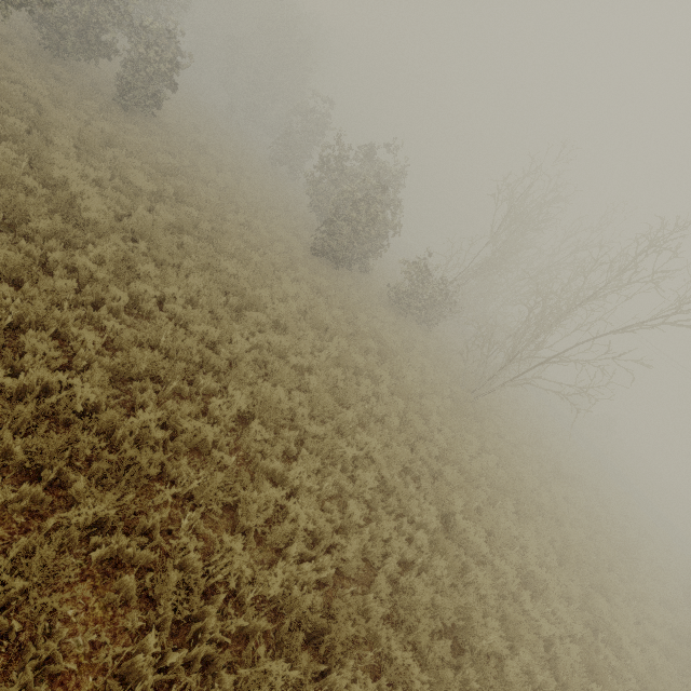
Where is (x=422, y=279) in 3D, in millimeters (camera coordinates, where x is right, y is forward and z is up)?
(4455, 19938, 3832)

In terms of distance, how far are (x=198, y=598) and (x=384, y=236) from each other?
18.9m

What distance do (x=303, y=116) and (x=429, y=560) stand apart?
32044 mm

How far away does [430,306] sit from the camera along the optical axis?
806 inches

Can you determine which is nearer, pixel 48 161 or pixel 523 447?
pixel 48 161

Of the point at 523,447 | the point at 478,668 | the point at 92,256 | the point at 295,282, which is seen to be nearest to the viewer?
the point at 478,668

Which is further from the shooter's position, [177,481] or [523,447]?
[523,447]

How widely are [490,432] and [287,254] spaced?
11.5 m

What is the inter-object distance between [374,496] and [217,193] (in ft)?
48.3

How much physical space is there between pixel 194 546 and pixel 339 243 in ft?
48.1

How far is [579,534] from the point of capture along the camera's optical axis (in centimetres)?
1260

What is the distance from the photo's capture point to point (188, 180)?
14.0m

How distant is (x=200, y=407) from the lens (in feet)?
19.5

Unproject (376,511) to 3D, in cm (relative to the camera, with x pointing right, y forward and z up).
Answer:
(63, 704, -337)

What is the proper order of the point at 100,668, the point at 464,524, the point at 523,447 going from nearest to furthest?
the point at 100,668, the point at 464,524, the point at 523,447

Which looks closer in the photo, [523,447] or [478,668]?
[478,668]

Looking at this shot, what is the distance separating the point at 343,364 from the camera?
10.3 meters

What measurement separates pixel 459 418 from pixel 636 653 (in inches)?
295

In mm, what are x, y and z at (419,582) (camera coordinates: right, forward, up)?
(1212, 5660, -3883)

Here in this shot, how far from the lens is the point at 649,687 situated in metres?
8.00

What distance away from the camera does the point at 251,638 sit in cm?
414

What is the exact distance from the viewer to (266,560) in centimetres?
500
